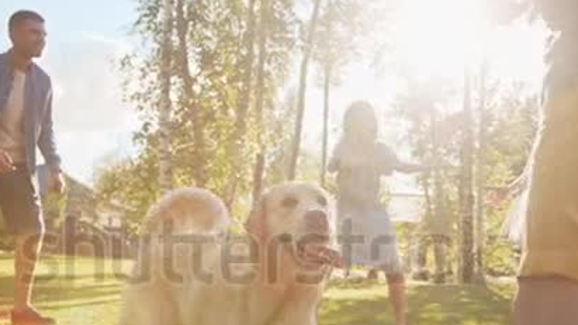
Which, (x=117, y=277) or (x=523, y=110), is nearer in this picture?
(x=117, y=277)

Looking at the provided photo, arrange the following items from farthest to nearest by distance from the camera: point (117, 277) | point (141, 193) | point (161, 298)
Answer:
point (141, 193) > point (117, 277) > point (161, 298)

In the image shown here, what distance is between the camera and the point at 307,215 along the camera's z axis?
3769mm

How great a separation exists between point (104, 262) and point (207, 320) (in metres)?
24.8

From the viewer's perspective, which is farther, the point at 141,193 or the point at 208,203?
the point at 141,193

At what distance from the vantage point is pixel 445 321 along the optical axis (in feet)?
27.6

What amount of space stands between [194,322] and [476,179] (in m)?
17.3

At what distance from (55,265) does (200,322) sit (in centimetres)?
2249

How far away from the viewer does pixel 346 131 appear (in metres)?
7.18

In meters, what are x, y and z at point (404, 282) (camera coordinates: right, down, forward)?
(1.04, 1.09, 6.55)

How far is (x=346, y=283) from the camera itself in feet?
60.2

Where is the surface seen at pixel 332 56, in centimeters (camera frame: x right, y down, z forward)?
(146, -354, 2425)

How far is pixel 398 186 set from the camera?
38.5 metres

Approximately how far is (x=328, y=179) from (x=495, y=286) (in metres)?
16.7

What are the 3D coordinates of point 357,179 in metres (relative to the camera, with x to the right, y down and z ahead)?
(0.66, 0.16, 6.92)

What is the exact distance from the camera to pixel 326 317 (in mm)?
8774

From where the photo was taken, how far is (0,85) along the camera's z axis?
6815 millimetres

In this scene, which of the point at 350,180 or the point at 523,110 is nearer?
the point at 350,180

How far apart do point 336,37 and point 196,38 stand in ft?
16.7

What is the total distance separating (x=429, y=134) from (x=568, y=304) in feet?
100

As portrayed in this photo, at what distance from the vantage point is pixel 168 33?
16.3 metres

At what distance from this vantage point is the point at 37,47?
7.15m

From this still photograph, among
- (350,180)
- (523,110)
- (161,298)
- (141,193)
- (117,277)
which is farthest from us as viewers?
(523,110)
